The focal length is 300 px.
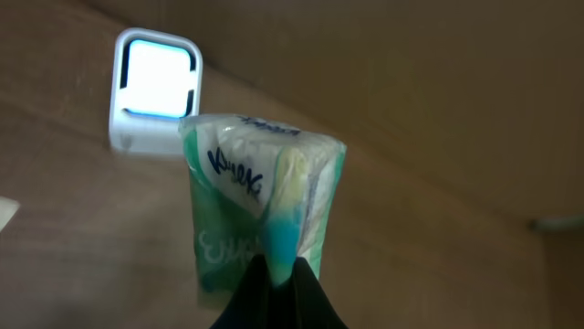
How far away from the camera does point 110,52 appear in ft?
1.256

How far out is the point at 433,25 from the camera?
0.282 metres

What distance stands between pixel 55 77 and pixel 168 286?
0.275 meters

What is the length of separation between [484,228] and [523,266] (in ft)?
0.434

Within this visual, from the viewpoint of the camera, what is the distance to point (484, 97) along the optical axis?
0.347m

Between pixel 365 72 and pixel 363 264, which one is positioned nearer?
pixel 365 72

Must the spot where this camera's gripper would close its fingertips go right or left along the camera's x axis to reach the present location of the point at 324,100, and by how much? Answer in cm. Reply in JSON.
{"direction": "right", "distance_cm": 5.0}

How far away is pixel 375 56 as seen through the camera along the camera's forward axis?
0.333 metres

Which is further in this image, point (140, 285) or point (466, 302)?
point (466, 302)

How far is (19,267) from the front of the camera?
27.7 cm

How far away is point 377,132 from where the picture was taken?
459 mm

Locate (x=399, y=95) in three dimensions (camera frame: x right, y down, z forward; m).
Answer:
(0.141, -0.086, 0.378)

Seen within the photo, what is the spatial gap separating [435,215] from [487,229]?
159mm

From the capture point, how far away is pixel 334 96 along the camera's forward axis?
41.3 centimetres

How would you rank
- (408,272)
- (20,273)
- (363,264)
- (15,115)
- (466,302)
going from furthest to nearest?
1. (466,302)
2. (408,272)
3. (363,264)
4. (15,115)
5. (20,273)

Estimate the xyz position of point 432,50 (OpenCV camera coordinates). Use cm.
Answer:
(14.9, -11.7, 30.7)

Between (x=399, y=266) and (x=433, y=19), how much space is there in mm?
368

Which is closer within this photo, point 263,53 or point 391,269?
point 263,53

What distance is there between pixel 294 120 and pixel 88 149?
0.276m

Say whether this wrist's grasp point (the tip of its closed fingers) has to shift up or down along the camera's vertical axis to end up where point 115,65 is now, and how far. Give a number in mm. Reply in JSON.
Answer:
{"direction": "up", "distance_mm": 134}

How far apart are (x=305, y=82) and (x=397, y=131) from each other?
159mm

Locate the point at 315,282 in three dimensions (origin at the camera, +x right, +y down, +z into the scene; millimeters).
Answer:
(6, 30, 74)

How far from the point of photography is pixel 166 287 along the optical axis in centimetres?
32.6

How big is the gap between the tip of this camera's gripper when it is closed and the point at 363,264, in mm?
392

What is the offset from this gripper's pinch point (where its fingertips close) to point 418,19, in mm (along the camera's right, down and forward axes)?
(124, -172, 187)

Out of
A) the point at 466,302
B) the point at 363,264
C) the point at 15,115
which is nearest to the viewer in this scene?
the point at 15,115

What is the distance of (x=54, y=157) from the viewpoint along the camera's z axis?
12.46 inches
